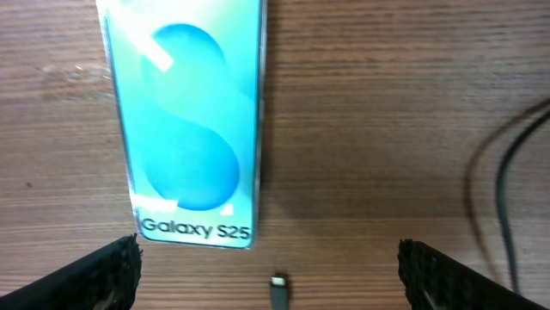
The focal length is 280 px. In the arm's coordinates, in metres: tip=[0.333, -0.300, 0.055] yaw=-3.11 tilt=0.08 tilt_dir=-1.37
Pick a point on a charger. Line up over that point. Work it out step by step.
Charger: at (278, 291)
Where the gripper would land: (275, 174)
Gap right in the image ≈ 0.002 m
Gap up in the image ≈ -0.085 m
Image right, in the arm's axes = (cos(yaw), sin(yaw)) = (cos(-3.11), sin(-3.11)) = (-1.000, -0.032)
Image up, in the arm's axes = (-sin(yaw), cos(yaw)) = (0.032, -1.000)
Move = gap right × image right + gap up × image up = 0.002 × (-1.000, -0.032) + (-0.085) × (0.032, -1.000) = (-0.005, 0.085) m
Target = tip + move = (0.333, -0.300) + (-0.005, 0.085) = (0.328, -0.215) m
Length of the move = √((-0.005)² + 0.085²) = 0.085 m
Lined up before the move (within 0.02 m)? 0.085 ≥ 0.02, so no
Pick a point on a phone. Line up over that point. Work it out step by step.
Phone: at (186, 129)
Where the gripper would land: (275, 174)
Gap right in the image ≈ -0.044 m
Gap up in the image ≈ 0.027 m
Image right, in the arm's axes = (cos(yaw), sin(yaw)) = (cos(-3.11), sin(-3.11)) = (-1.000, -0.032)
Image up, in the arm's axes = (-sin(yaw), cos(yaw)) = (0.032, -1.000)
Move = gap right × image right + gap up × image up = -0.044 × (-1.000, -0.032) + 0.027 × (0.032, -1.000) = (0.045, -0.026) m
Target = tip + move = (0.333, -0.300) + (0.045, -0.026) = (0.378, -0.326) m
Length of the move = √(0.045² + (-0.026)²) = 0.052 m
Lined up before the move (within 0.02 m)? 0.052 ≥ 0.02, so no
